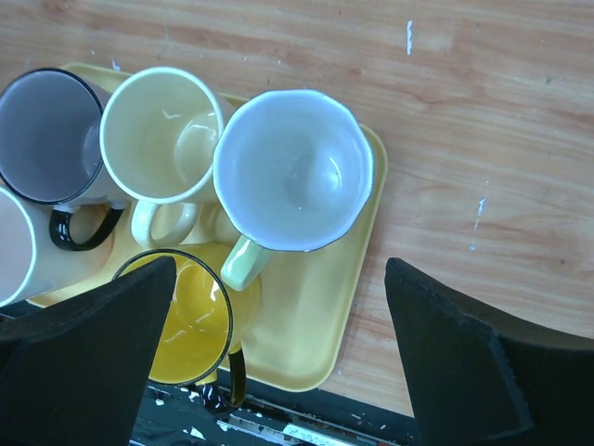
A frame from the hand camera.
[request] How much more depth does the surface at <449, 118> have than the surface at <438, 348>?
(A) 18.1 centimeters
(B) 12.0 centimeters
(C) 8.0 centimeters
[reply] A
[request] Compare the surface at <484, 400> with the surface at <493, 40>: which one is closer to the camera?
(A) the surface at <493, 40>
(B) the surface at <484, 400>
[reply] B
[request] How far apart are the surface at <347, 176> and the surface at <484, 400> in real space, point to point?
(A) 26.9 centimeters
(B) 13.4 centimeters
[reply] B
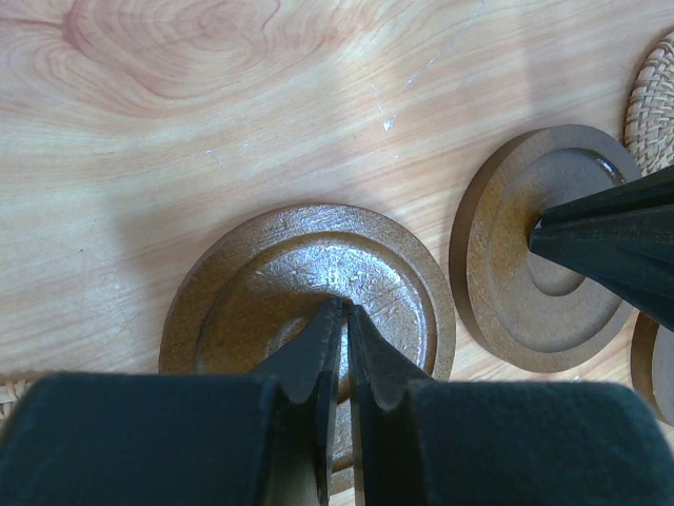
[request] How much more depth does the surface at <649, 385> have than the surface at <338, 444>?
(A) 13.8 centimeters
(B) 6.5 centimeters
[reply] B
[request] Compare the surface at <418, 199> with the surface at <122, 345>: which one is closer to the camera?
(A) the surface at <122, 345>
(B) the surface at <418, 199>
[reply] A
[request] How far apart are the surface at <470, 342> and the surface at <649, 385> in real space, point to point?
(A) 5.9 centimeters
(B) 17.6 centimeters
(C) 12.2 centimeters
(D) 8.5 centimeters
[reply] C
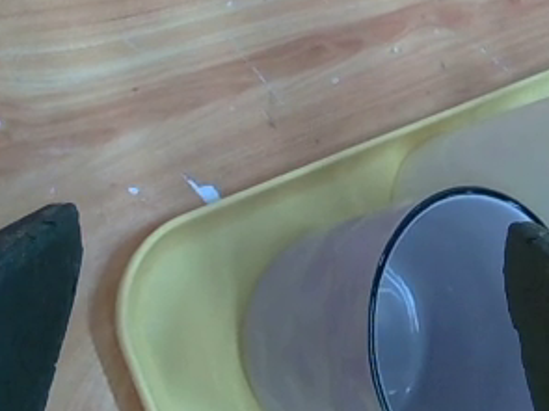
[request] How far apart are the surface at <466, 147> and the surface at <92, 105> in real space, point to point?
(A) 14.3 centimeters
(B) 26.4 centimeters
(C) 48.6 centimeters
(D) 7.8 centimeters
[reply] A
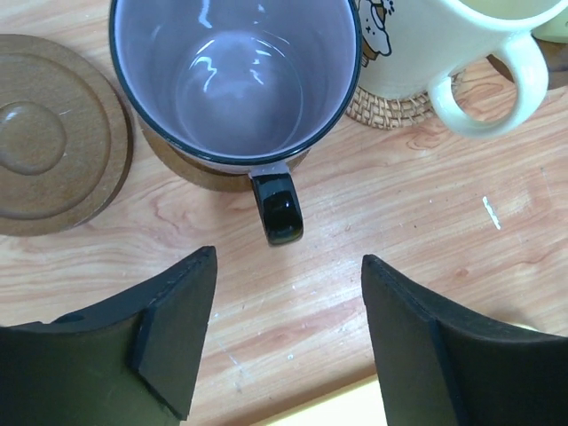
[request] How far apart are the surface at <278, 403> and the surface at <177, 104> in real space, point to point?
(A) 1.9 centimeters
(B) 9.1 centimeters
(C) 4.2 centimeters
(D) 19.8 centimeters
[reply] D
